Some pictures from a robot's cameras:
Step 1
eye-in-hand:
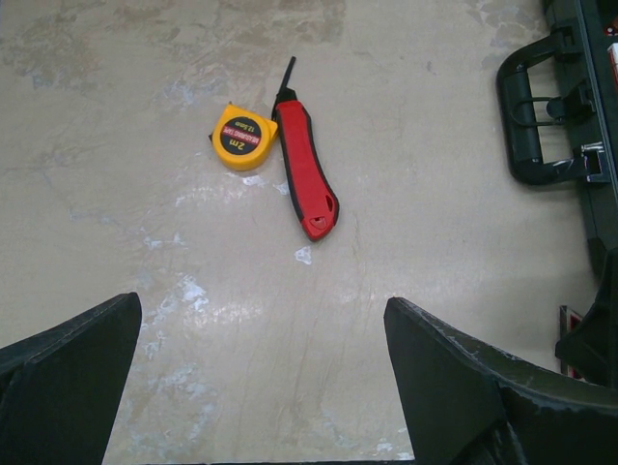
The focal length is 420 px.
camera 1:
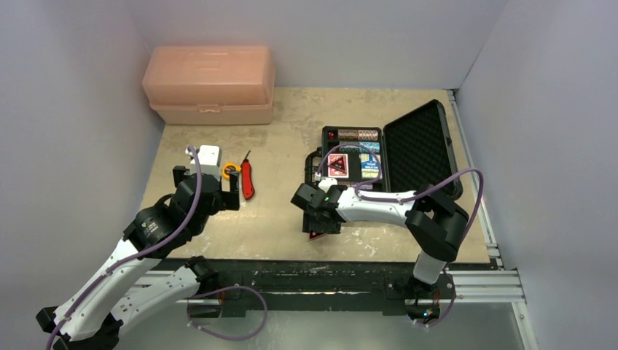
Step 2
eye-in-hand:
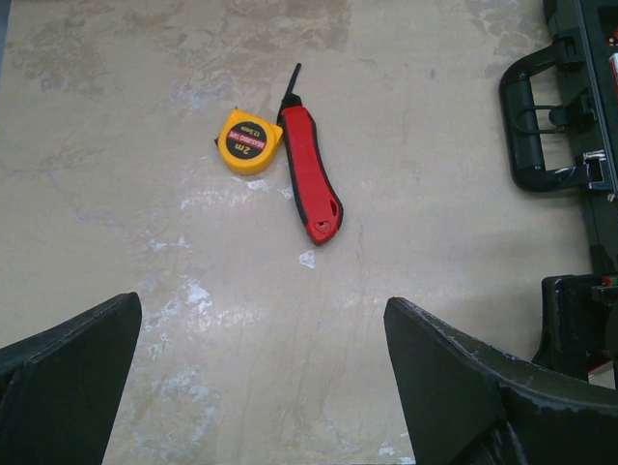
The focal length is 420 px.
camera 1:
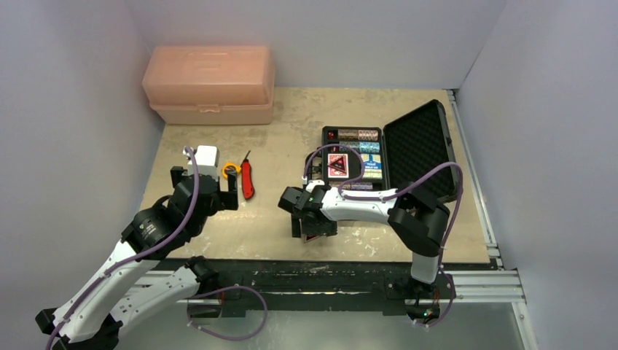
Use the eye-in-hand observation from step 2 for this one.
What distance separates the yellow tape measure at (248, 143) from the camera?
0.403 m.
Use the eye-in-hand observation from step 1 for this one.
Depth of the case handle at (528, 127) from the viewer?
0.398 m.
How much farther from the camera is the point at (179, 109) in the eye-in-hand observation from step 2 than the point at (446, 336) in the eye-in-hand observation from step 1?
0.331 m.
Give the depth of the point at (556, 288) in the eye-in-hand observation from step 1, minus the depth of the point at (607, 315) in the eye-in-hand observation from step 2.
0.104 m.
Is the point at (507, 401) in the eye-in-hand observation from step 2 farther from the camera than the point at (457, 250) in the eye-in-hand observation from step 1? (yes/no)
No.
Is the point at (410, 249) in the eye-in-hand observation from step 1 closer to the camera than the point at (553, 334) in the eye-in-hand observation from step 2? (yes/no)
No.
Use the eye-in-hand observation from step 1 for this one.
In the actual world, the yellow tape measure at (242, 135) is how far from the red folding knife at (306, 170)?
0.070 m.
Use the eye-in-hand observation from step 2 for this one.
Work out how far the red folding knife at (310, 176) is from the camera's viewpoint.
0.395 m.
